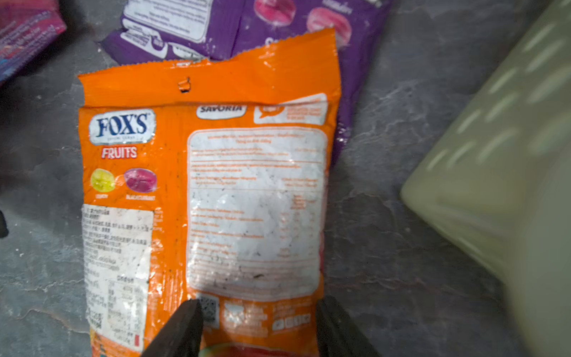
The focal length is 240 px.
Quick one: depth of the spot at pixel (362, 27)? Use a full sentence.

Seen from the camera, the spot at pixel (362, 27) lies at a depth of 4.0 inches.

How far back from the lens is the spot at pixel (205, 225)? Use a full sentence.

In camera coordinates, the spot at pixel (205, 225) has a depth of 3.9 inches.

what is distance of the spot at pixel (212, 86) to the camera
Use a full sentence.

The spot at pixel (212, 86) is at a depth of 4.3 inches.

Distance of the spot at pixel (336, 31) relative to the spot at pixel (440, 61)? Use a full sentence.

The distance separating the spot at pixel (440, 61) and the spot at pixel (336, 31) is roughly 1.9 inches.

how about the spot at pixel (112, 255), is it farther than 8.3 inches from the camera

No.

